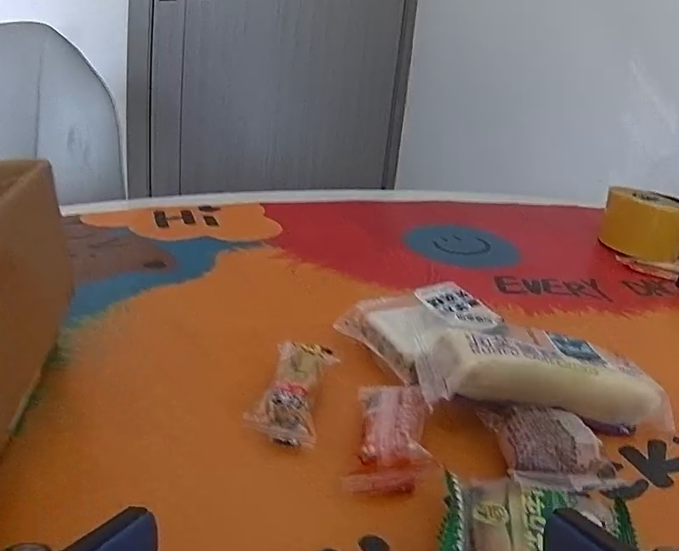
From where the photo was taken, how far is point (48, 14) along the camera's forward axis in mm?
1563

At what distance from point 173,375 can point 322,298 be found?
0.12 m

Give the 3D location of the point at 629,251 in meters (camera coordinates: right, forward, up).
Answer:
(0.250, 0.510, 0.027)

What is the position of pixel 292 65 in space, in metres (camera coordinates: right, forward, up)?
(-0.143, 1.853, 0.643)

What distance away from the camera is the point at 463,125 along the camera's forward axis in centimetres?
162.2

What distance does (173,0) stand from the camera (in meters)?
1.66

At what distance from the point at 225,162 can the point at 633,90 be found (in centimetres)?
125.8

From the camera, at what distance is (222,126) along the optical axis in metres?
1.87

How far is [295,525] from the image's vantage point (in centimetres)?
21.8

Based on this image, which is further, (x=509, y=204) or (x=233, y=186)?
(x=233, y=186)

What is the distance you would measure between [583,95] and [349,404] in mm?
1065

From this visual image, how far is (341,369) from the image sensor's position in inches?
12.39

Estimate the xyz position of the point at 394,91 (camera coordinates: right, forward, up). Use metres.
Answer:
(0.172, 1.980, 0.596)

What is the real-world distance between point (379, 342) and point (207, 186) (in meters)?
1.72

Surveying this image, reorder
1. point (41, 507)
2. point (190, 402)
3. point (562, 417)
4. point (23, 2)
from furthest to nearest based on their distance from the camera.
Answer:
1. point (23, 2)
2. point (190, 402)
3. point (562, 417)
4. point (41, 507)

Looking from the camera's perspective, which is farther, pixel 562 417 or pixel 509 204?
pixel 509 204

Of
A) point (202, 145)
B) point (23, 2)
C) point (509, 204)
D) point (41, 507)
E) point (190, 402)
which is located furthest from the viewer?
point (202, 145)

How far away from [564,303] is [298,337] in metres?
0.19

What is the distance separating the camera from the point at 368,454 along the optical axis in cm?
23.0

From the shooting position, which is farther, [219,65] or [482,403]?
[219,65]

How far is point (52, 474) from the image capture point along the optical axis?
22.7 cm

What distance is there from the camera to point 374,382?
30.6 cm

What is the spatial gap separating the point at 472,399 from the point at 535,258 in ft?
0.81
